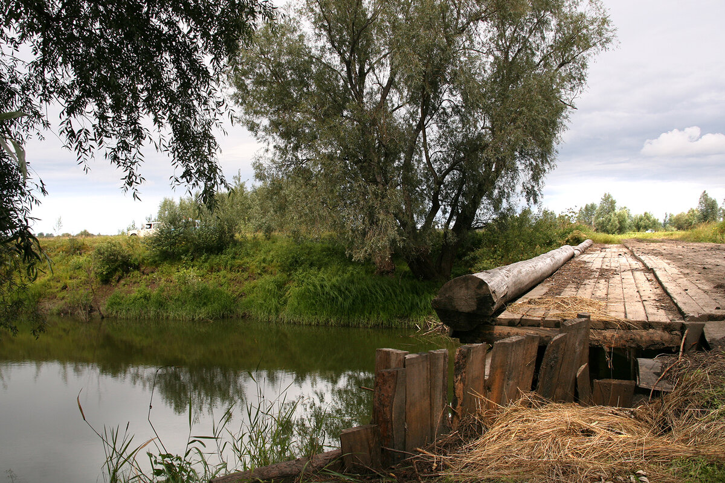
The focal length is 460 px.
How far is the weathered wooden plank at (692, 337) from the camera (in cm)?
284.8
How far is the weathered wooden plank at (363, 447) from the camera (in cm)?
247.5
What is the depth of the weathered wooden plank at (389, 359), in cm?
262.7
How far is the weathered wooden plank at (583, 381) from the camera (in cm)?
321.3
